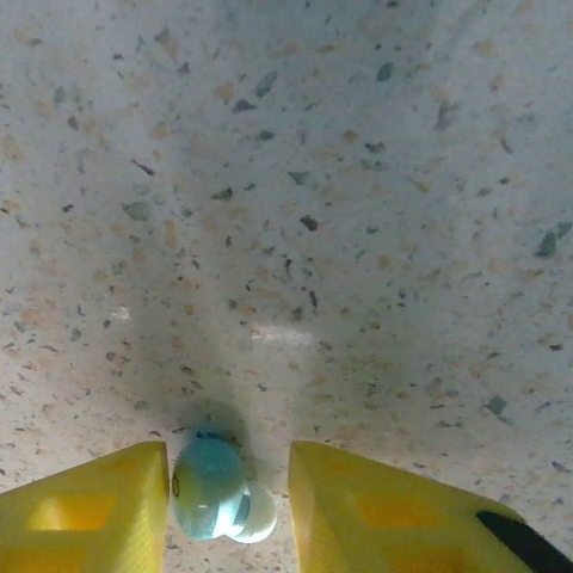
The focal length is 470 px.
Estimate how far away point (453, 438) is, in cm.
8.8
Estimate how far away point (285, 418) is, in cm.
9.3
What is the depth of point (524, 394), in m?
0.081
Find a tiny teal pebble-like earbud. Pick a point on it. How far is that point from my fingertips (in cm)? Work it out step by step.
Where the fingertips would meet: pixel (228, 464), depth ~ 9.3 cm
Tiny teal pebble-like earbud: pixel (215, 501), depth ~ 8.8 cm
Ahead = object depth - fingertip depth = 8.8 - 9.3 = -0.5 cm
Right of the fingertips ~ -0.3 cm
Down from the fingertips ~ 0.5 cm
Total distance = sqrt(ahead**2 + right**2 + down**2) = sqrt((-0.5)**2 + (-0.3)**2 + 0.5**2) = 0.8 cm
